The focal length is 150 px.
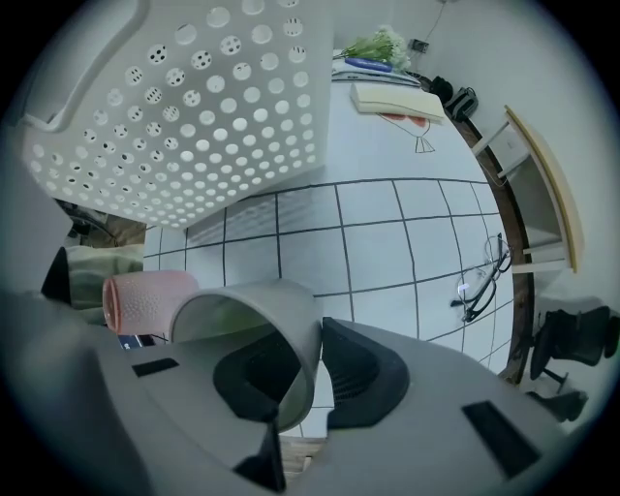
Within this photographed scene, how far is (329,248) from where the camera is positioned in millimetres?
148

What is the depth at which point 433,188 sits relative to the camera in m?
0.146

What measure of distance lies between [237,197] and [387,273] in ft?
0.601

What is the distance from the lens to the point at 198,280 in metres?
0.159

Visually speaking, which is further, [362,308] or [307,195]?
[307,195]

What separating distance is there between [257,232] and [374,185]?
0.477 feet

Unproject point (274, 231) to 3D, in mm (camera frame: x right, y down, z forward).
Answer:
(-40, -17, 158)

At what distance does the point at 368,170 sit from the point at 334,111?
130mm

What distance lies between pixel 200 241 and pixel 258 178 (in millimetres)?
116

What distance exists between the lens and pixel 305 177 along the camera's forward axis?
165 mm

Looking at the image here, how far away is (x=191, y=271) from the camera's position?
0.162 metres

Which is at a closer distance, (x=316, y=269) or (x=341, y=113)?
(x=316, y=269)

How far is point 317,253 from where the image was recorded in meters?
0.149

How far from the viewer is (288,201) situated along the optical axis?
0.162m

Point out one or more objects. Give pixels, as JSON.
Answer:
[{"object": "grey cup", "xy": [257, 311]}]

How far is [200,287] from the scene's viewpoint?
0.517 ft

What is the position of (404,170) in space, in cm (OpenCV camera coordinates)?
(11.8, -9.6, 15.4)
